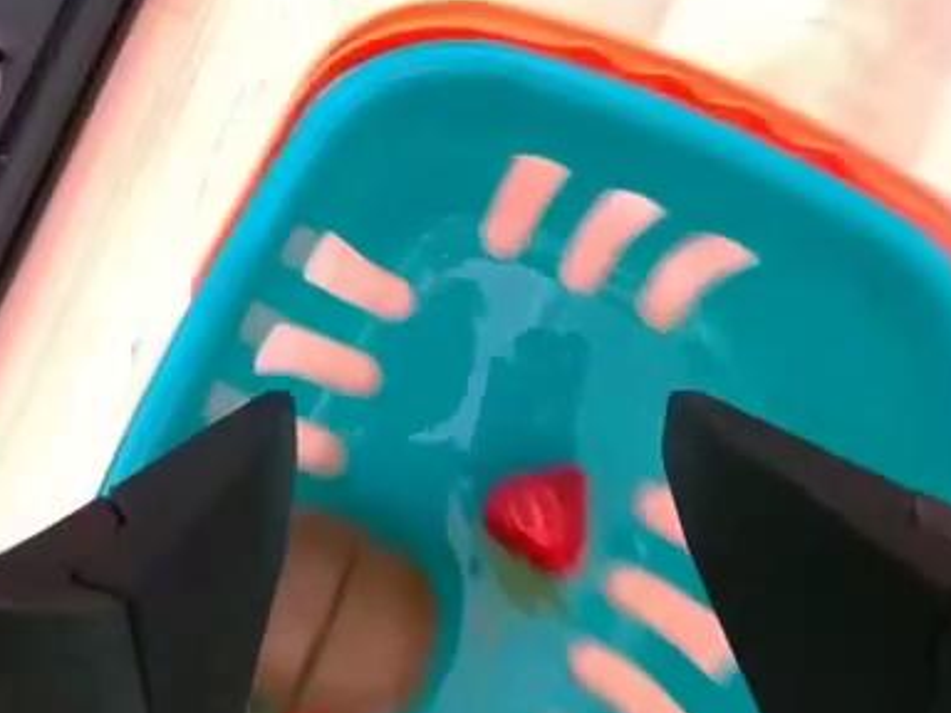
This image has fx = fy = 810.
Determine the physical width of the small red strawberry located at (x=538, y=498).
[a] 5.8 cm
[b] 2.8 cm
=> b
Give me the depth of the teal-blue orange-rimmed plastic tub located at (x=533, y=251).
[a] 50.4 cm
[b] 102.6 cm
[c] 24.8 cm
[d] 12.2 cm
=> c
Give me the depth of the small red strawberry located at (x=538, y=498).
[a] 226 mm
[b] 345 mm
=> a
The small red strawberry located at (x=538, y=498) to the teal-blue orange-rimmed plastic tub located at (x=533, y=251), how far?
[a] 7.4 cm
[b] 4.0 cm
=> a
